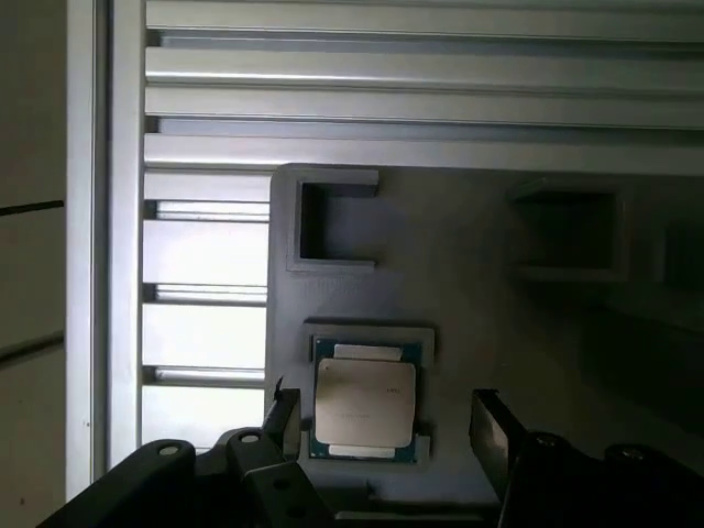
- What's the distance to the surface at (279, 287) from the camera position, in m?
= 0.198
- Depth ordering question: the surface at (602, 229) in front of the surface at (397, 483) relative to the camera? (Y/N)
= Y.
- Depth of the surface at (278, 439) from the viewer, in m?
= 0.117
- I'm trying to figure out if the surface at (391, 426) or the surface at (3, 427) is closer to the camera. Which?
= surface at (391, 426)
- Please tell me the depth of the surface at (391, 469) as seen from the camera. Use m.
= 0.201
